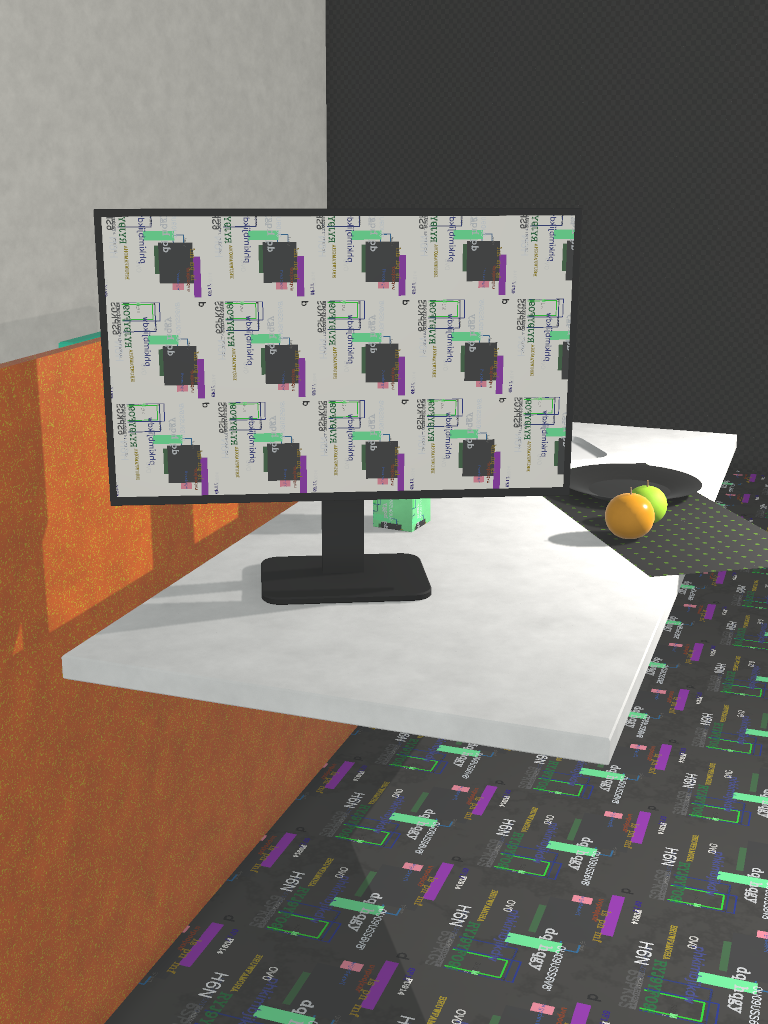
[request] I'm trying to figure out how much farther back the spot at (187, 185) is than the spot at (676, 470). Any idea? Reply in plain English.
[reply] The spot at (187, 185) is farther from the camera than the spot at (676, 470) by 9.1 ft.
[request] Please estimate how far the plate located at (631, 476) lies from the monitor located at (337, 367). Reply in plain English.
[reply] Taking depth into account, the plate located at (631, 476) and the monitor located at (337, 367) are 2.5 ft apart.
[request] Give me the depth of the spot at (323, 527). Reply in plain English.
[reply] The spot at (323, 527) appears at a camera distance of 5.6 ft.
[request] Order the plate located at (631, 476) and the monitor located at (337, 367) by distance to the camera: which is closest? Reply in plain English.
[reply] From the camera's viewpoint, the closer of the plate located at (631, 476) and the monitor located at (337, 367) is the monitor.
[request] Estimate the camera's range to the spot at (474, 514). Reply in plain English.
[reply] Relative to the camera, the spot at (474, 514) sits at a depth of 6.7 ft.
